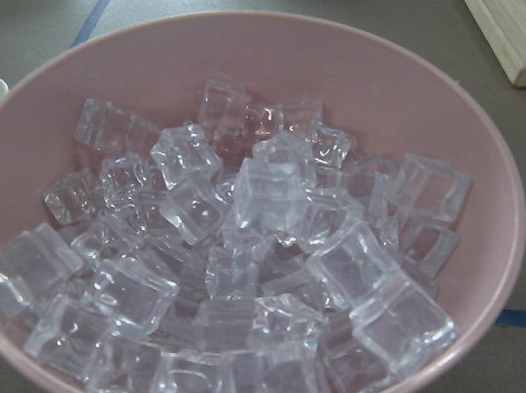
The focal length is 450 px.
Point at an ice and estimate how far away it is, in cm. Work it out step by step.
Pixel: (37, 261)
Endpoints: (10, 242), (46, 292)
Size in pixels = sqrt((46 - 10)**2 + (292 - 242)**2) = 62 px
True size ~ 2.0 cm
Depth = focal length * true size / size in pixels = 450 * 2.0 / 62 = 14.5 cm
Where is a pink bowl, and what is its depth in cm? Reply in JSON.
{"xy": [380, 92], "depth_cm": 20.9}
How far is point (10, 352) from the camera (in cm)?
11.7
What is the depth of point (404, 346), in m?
0.136
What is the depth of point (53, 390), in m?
0.112
